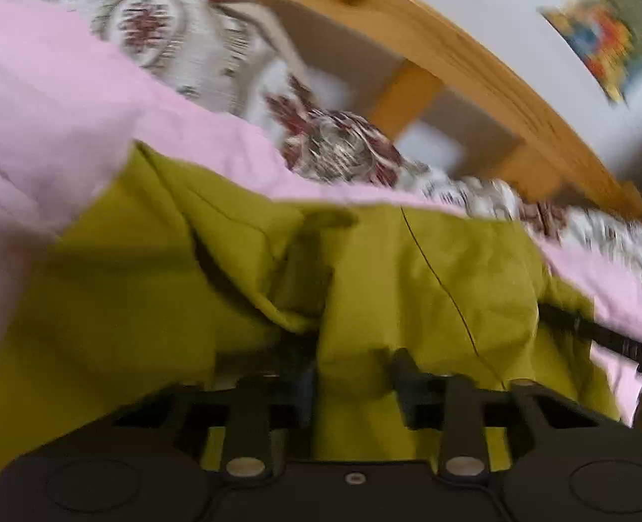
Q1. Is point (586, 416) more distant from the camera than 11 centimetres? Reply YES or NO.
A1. NO

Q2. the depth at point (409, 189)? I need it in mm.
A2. about 354 millimetres

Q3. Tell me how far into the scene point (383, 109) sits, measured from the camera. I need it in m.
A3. about 0.352 metres

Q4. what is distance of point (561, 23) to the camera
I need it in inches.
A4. about 12.8 inches

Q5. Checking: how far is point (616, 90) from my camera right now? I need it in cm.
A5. about 39.3 centimetres

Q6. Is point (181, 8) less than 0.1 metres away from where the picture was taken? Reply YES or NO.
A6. NO

